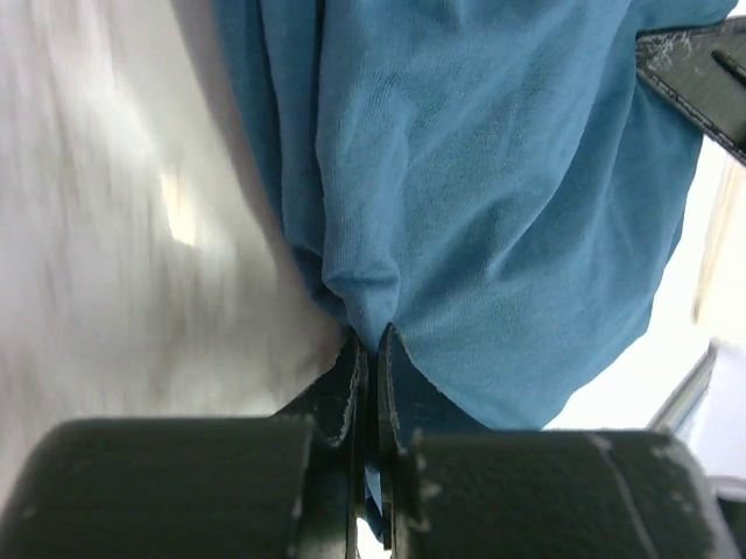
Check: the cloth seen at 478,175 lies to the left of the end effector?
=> Nope.
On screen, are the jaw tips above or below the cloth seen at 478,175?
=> Below.
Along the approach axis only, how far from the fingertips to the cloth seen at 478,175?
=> 50 mm.
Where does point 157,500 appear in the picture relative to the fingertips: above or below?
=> Below.
